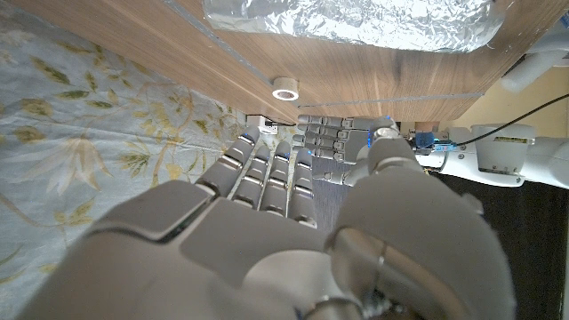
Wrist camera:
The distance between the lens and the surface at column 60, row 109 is 0.35 meters.
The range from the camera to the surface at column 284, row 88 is 0.47 meters.
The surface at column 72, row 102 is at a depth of 0.36 meters.
